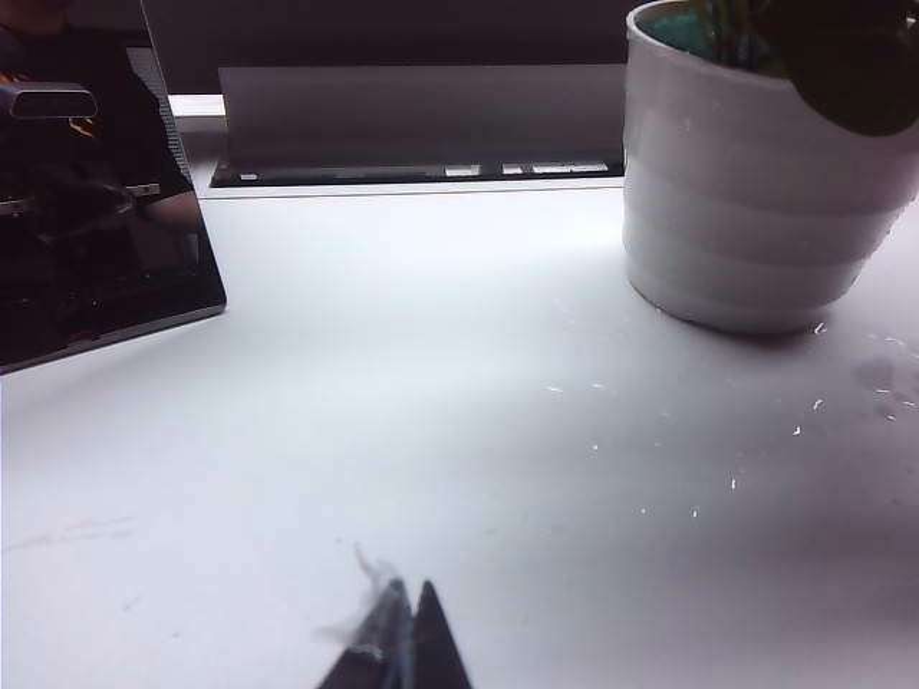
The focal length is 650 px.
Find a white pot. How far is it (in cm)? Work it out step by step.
Pixel: (761, 204)
Endpoints: (625, 130), (867, 258)
Size in the image = sqrt((867 - 625)^2 + (258 - 130)^2) = 274 px
Physical size ≈ 13.1 cm
Distance from the camera = focal length * physical size / size in the image = 650 * 13.1 / 274 = 31.1 cm
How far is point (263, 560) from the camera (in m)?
0.232
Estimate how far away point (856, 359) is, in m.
0.329
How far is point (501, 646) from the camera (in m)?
0.210
